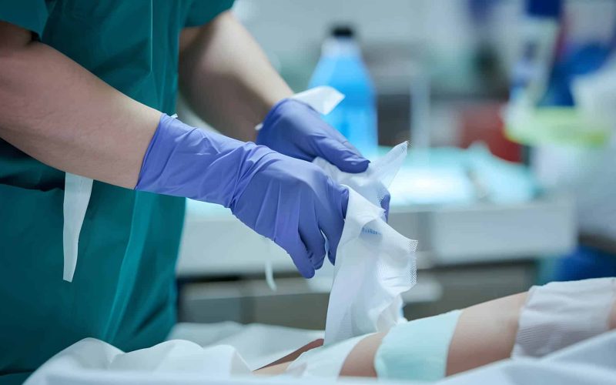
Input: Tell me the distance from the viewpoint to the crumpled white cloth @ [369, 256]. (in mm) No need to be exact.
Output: 867
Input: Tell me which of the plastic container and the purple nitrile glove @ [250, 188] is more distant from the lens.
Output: plastic container
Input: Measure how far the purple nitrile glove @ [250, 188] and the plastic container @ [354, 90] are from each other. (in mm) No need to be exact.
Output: 690
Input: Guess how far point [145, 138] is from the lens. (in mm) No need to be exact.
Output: 838
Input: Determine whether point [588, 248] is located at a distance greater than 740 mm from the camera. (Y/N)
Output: Y.
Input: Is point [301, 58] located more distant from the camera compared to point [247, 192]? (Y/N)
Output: Y.
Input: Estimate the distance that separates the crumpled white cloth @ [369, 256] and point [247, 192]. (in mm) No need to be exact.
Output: 123
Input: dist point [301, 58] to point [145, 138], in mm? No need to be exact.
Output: 958
